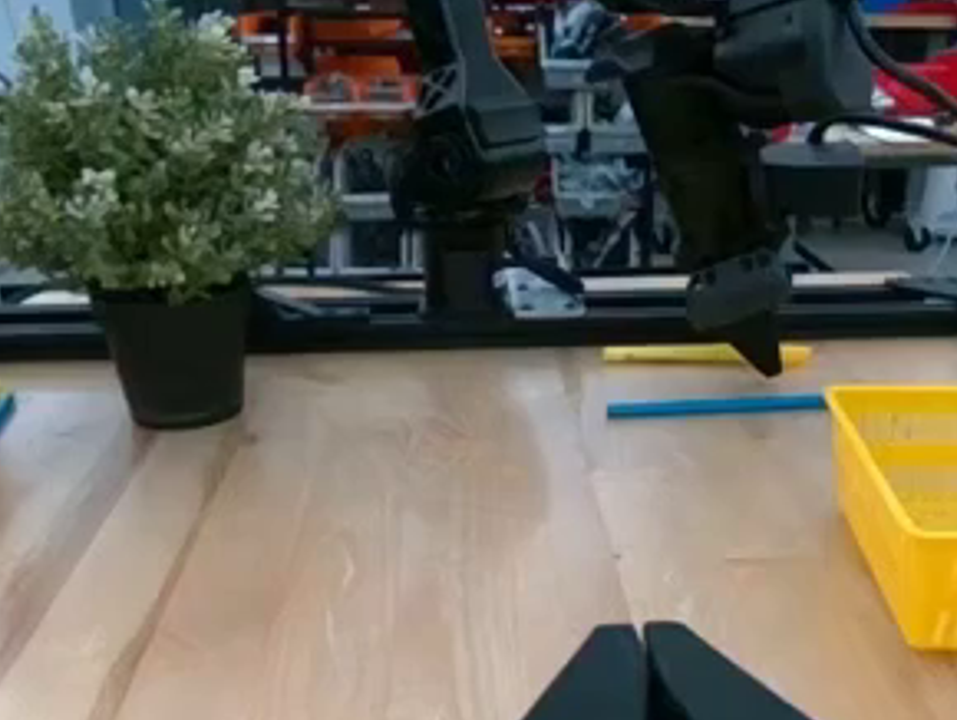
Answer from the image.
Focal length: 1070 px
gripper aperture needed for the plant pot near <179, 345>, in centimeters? 6.9
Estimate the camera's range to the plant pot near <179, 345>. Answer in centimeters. 57.4
